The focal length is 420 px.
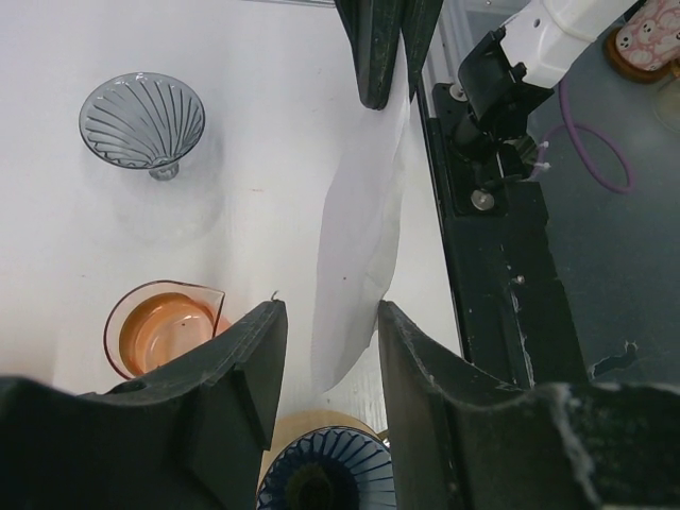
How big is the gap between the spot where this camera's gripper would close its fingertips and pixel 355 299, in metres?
0.01

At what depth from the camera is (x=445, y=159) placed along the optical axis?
520 millimetres

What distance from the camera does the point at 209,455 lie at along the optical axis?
66 millimetres

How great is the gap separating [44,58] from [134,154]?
19.5 centimetres

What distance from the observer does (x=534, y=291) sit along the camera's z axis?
18.72 inches

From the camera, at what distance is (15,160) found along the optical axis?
0.43 meters

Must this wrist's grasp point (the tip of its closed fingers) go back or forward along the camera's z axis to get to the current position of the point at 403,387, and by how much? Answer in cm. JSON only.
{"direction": "back", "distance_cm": 6.7}

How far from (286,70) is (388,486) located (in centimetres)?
48.5

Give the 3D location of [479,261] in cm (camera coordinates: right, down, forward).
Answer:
(15.6, 0.3, 47.9)

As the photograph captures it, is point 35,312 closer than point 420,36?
No

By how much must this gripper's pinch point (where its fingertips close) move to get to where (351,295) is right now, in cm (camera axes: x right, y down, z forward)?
(0.7, -0.2, 0.7)

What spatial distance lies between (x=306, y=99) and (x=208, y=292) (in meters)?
0.32

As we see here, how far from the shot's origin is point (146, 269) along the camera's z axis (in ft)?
1.36

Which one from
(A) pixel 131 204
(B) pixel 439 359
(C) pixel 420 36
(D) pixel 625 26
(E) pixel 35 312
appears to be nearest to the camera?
(B) pixel 439 359

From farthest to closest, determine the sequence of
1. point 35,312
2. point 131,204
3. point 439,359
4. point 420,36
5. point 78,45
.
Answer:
1. point 78,45
2. point 131,204
3. point 35,312
4. point 420,36
5. point 439,359

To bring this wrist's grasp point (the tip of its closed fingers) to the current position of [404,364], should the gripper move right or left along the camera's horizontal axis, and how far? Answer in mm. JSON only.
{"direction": "right", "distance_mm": 17}

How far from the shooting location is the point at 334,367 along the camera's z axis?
0.554ft

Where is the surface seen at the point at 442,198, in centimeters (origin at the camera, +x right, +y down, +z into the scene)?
(11.9, -7.4, 50.5)

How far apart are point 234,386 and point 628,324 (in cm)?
53.9

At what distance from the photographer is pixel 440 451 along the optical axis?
2.13 inches

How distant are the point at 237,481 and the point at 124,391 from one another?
0.03 m

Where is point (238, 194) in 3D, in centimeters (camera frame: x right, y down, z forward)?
(-11.8, -7.1, 46.1)

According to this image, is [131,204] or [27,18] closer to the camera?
[131,204]

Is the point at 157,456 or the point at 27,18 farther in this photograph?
the point at 27,18

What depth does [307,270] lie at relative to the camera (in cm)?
44.3

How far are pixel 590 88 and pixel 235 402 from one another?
722 mm

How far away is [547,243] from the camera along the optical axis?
503mm
